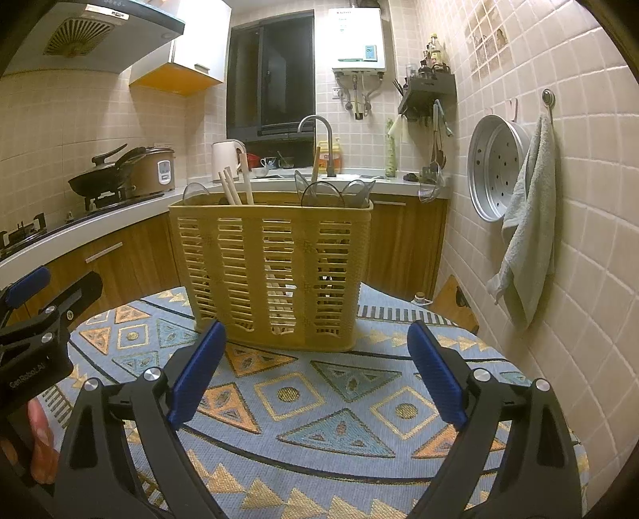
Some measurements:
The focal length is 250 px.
Question: Verify: the surface at column 205, row 212 has smaller depth from the camera than the surface at column 174, row 124. (Y/N)
Answer: Y

Question: Estimate how far from the lens the surface at column 149, row 357 is.
Answer: roughly 20.6 cm

Question: ok so the surface at column 296, row 438 and the surface at column 409, row 269, which one is further away from the camera in this shot
Answer: the surface at column 409, row 269

Question: the surface at column 212, row 102 or the surface at column 413, row 274 nearer to camera
Answer: the surface at column 413, row 274

Question: The surface at column 205, row 212 to the surface at column 296, row 438, how far?
Answer: roughly 20.0 cm

